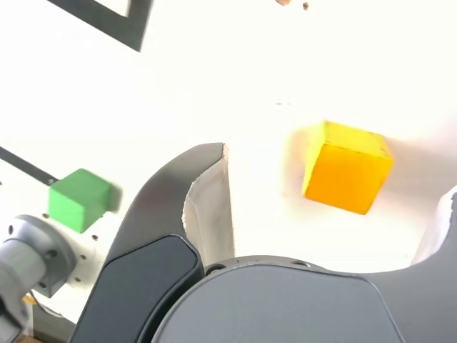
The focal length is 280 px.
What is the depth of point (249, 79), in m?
0.192
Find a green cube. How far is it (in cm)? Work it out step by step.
Location: (80, 198)
Endpoints: (51, 184), (104, 213)
Apparent size = sqrt((104 - 51)^2 + (213 - 184)^2) = 60 px
Real size: about 5.6 cm
Distance from the camera = focal length * real size / apparent size = 280 * 5.6 / 60 = 26.1 cm
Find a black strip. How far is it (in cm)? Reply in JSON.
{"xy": [40, 175], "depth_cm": 30.6}
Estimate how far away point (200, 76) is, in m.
0.201
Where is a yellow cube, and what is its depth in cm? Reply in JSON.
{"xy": [350, 160], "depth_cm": 15.4}
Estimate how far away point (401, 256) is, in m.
0.221
